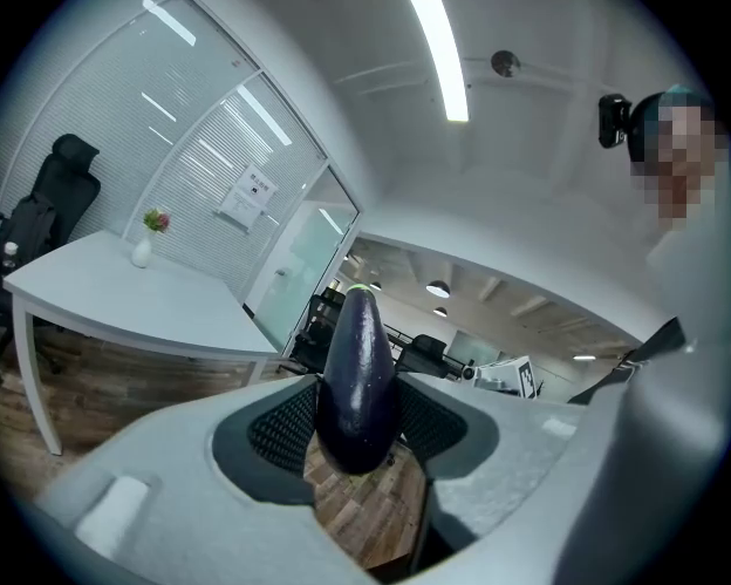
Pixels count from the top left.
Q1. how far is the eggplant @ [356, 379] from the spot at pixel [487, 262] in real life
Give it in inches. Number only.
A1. 85.0

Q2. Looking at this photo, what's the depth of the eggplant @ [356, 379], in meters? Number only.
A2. 0.091

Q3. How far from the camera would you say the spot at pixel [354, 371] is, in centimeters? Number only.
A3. 9.4

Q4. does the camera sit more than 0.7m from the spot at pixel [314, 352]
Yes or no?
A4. yes

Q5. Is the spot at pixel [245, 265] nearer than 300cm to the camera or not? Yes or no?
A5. yes

